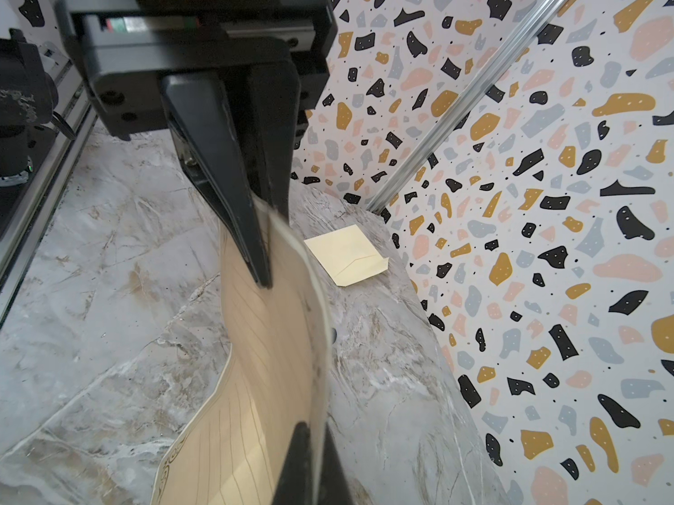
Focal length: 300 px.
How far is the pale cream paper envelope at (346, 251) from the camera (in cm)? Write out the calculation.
True span ≈ 12.6 cm
Edges: (332, 232), (366, 278)
Span in the image = sqrt((366 - 332)^2 + (278 - 232)^2) = 57 px
Depth = focal length * true span / span in the image = 300 * 12.6 / 57 = 66.3 cm
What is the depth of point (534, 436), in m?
0.53
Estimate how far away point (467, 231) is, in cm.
70.0
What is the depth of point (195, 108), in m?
0.11
